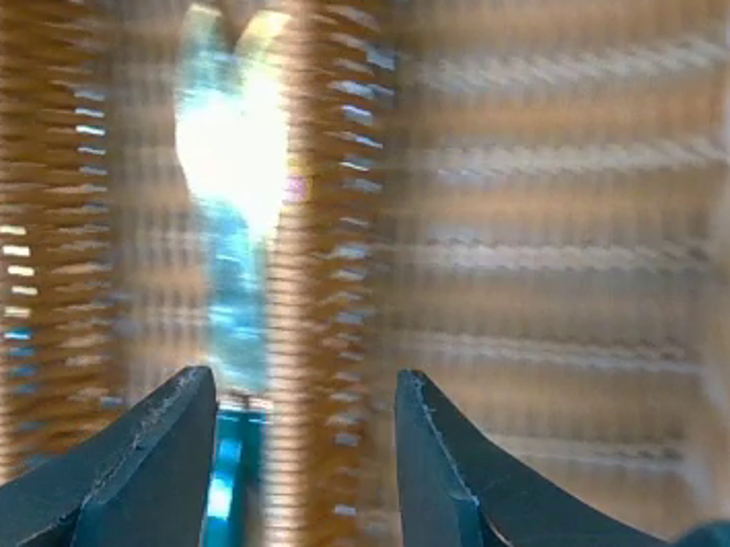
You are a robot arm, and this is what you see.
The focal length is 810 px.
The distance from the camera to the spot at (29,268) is 215 millimetres.
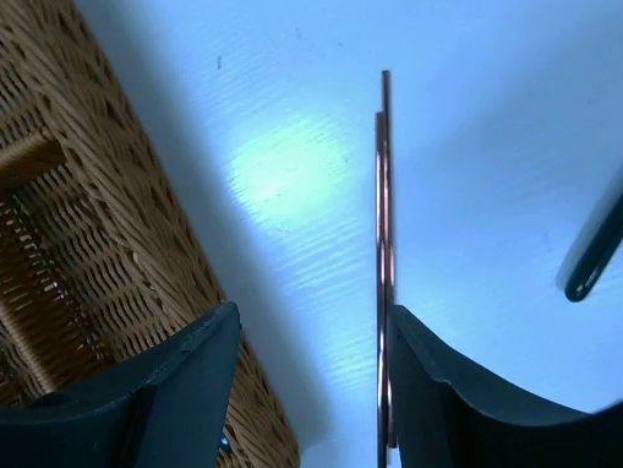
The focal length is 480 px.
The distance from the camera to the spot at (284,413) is 317 millimetres.
